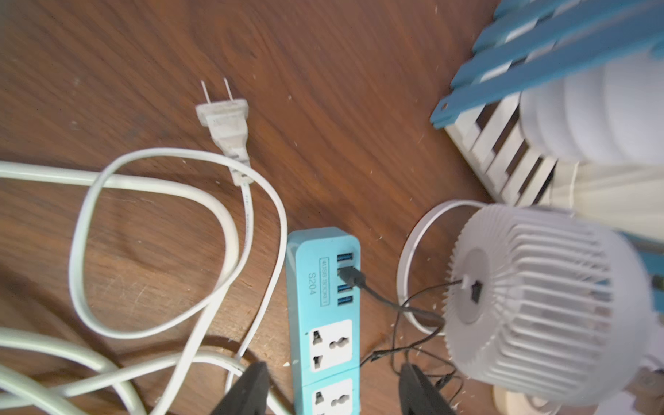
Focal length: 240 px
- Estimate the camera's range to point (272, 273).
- 19.0 centimeters from the camera.
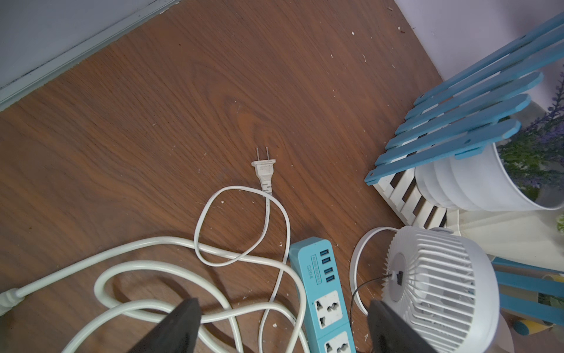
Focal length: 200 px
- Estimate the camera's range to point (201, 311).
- 22.0 centimeters from the camera.
